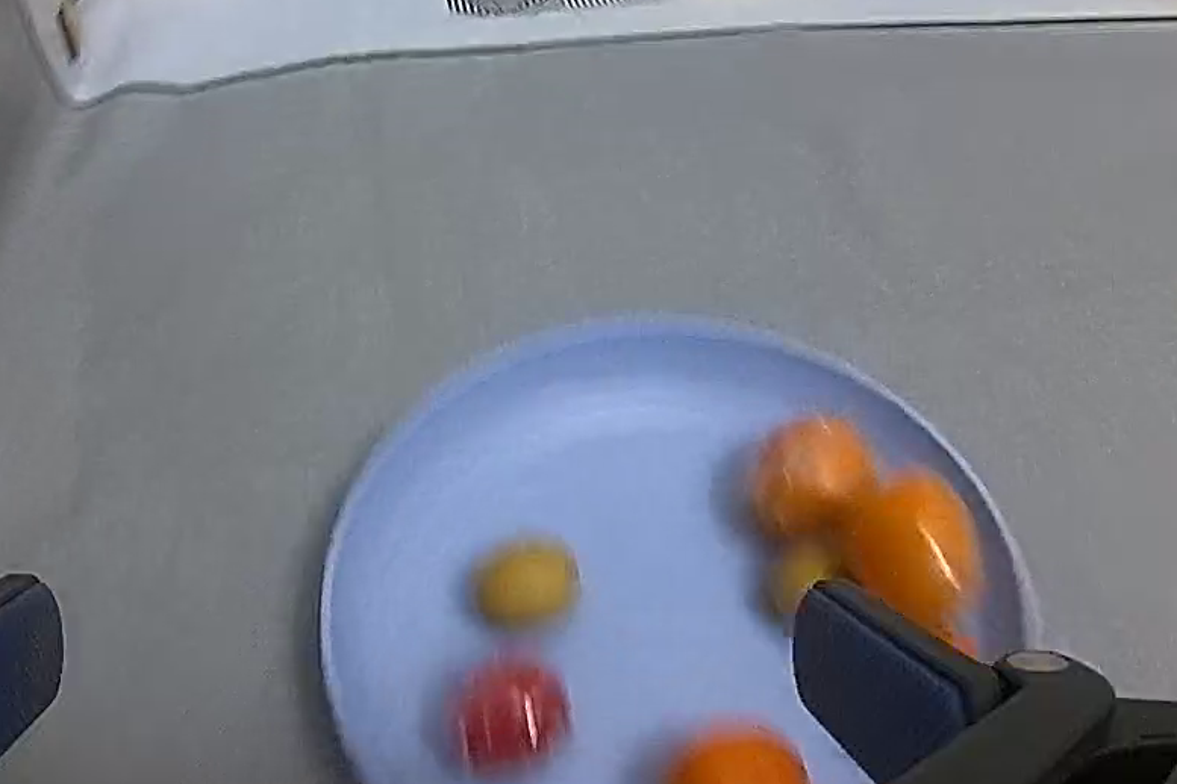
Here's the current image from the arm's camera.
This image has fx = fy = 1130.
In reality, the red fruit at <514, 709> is 3 cm wide.
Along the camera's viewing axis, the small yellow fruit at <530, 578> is 31 cm out.
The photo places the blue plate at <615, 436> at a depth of 35 cm.
